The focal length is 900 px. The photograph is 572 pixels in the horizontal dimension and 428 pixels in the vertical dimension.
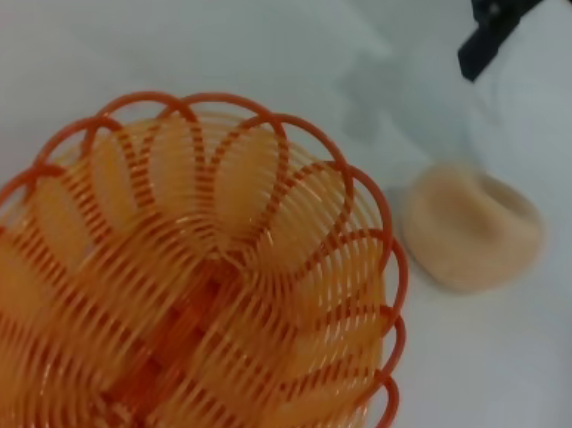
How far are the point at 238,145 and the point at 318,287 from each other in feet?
0.198

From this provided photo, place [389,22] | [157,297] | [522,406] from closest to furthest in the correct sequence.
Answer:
[157,297] < [522,406] < [389,22]

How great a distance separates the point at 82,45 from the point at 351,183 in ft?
0.429

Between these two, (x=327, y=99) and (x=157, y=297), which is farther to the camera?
(x=327, y=99)

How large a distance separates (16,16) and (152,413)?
7.13 inches

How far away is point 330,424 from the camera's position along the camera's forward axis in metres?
0.287

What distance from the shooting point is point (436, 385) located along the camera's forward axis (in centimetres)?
36.2

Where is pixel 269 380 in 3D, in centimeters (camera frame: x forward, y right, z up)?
(30.2, -0.5, -5.6)

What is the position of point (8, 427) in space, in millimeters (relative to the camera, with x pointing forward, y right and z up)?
(260, -79, -61)

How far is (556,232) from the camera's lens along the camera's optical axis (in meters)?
0.454

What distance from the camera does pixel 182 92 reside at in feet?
1.278

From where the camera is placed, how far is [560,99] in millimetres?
529

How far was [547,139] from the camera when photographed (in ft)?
1.638

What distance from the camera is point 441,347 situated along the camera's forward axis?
374 mm

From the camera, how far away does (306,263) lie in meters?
0.334

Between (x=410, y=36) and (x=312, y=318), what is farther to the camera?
(x=410, y=36)

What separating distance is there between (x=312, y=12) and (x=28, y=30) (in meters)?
0.156

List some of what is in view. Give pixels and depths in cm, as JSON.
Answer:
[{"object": "pastry", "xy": [472, 225], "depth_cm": 37.1}, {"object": "basket", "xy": [173, 329], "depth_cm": 30.0}]
